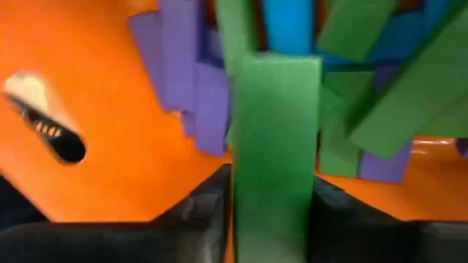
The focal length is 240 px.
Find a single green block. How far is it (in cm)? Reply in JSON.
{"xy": [276, 147], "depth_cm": 7.4}
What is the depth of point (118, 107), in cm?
17.1
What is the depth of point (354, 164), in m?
0.14
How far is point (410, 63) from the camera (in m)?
0.10
